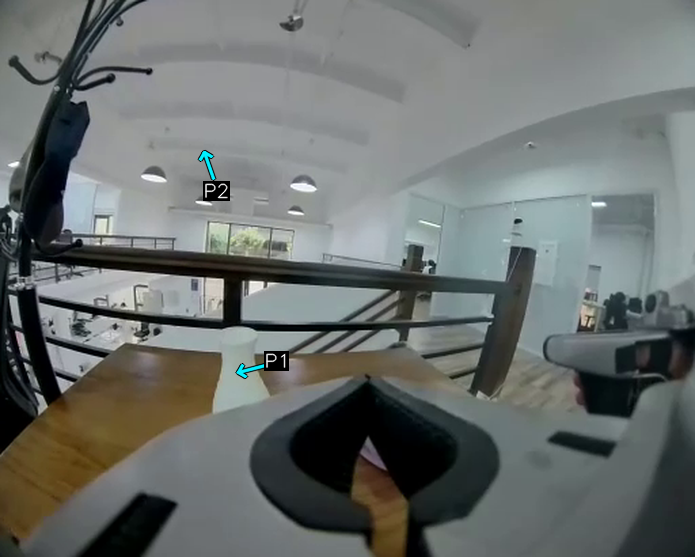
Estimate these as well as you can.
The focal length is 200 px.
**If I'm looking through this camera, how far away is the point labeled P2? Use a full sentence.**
In this image, the depth of the point labeled P2 is roughly 12.8 feet.

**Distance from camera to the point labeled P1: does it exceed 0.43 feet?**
Yes

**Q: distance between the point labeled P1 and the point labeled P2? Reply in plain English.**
Straight-line distance, the point labeled P1 to the point labeled P2: 19.1 feet.

